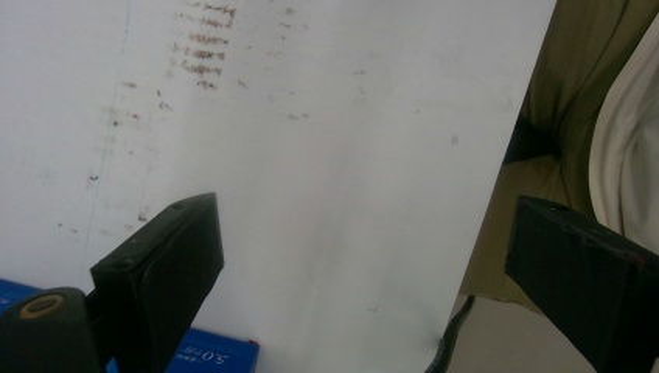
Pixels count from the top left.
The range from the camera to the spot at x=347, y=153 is 0.261 m.
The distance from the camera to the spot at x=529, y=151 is 0.458 m.
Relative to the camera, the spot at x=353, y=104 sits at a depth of 0.256 m.
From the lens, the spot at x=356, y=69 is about 0.253 m away.
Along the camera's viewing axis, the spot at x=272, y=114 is 0.258 m out.
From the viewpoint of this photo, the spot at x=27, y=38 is 0.254 m away.
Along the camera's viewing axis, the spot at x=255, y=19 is 0.249 m out.
